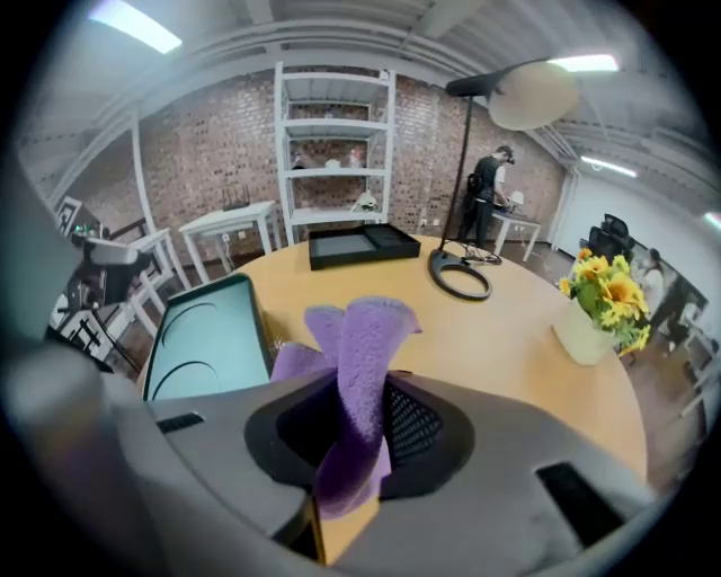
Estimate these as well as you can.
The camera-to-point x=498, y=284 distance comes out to 36.0cm.
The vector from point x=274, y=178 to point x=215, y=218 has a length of 90.1cm.
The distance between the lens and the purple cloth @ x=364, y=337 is 8.6cm.
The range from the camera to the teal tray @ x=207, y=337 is 15.0cm.
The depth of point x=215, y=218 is 124.9cm.
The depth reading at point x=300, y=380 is 7.6cm.
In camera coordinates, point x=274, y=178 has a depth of 175.7cm.
